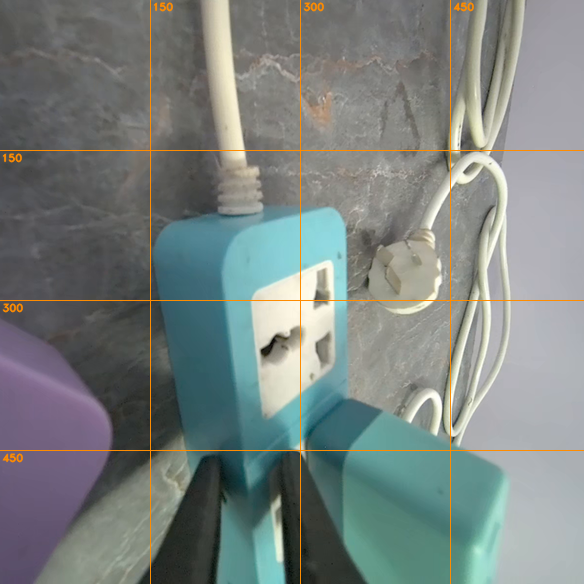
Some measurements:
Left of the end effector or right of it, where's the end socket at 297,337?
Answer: right
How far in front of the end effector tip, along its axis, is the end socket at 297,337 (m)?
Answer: about 0.015 m
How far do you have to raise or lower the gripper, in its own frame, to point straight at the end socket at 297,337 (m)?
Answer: up 0.034 m
